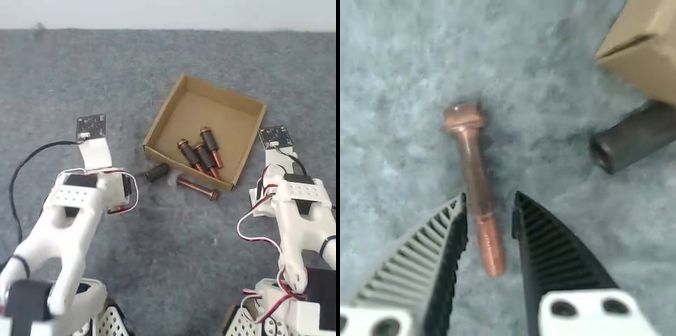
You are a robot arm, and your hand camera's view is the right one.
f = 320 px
| far object the surface at (575, 302) vs the surface at (454, 40) | The surface at (454, 40) |
| the surface at (622, 156) camera distance | 121 millimetres |
| point-to-point distance the loose dark sleeve at (635, 137)–the copper bolt at (476, 183) | 63 millimetres |
| distance camera to the copper bolt at (476, 183) | 121 millimetres |
